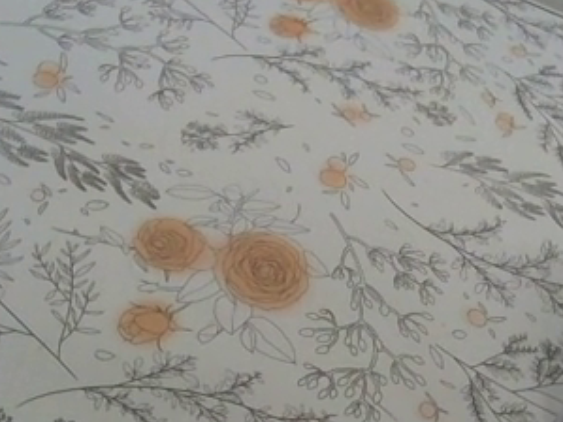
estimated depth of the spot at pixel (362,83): 41 cm.
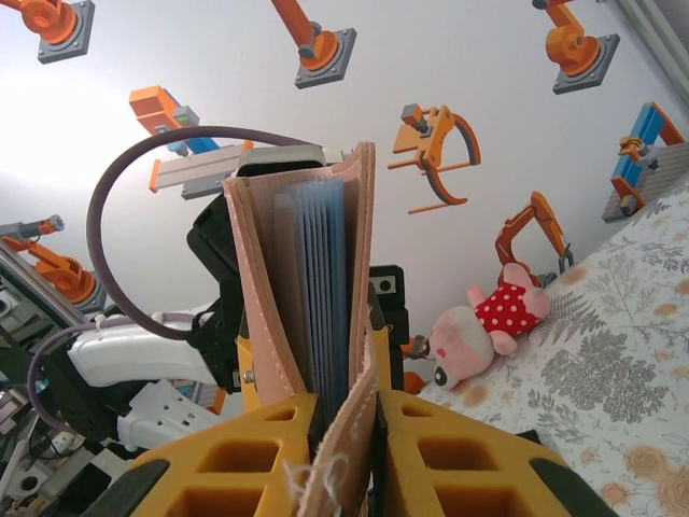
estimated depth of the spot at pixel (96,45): 66 cm.
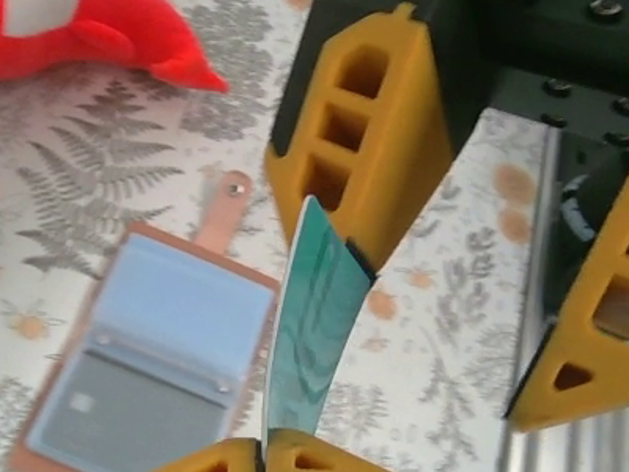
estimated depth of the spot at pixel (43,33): 35 cm.
